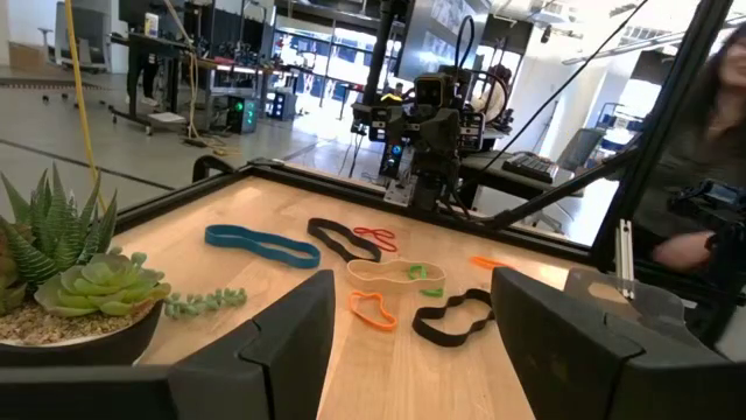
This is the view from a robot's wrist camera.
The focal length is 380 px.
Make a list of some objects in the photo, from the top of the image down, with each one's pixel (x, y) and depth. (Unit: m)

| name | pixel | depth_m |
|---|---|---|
| black computer tower | [282, 107] | 5.121 |
| black computer tower | [241, 116] | 4.826 |
| black keyboard | [528, 166] | 1.197 |
| black rubber band | [315, 226] | 0.582 |
| red rubber band | [381, 235] | 0.642 |
| blue rubber band | [224, 236] | 0.483 |
| beige rubber band | [366, 275] | 0.499 |
| potted succulent plant | [67, 298] | 0.228 |
| black rubber band | [420, 327] | 0.406 |

